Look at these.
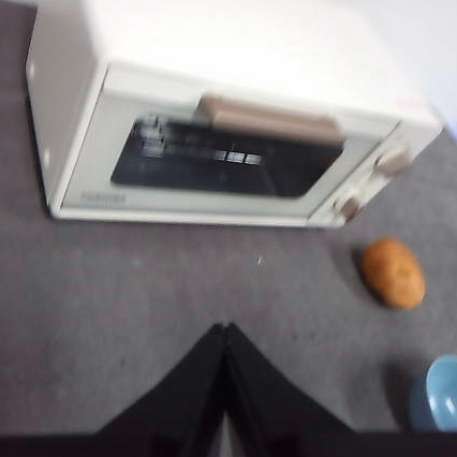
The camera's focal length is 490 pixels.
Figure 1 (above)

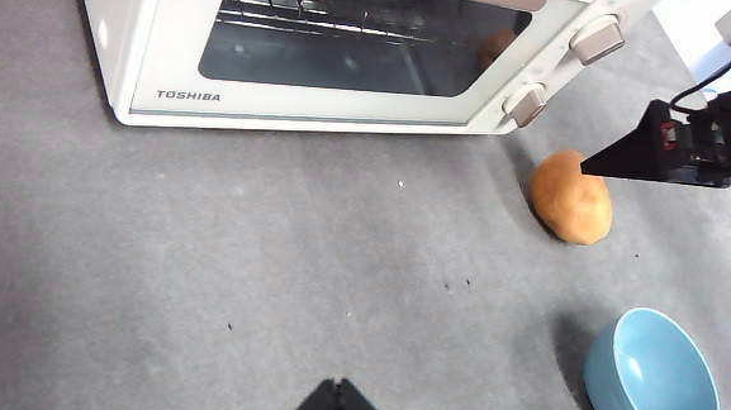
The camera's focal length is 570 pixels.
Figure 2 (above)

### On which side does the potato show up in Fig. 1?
Right

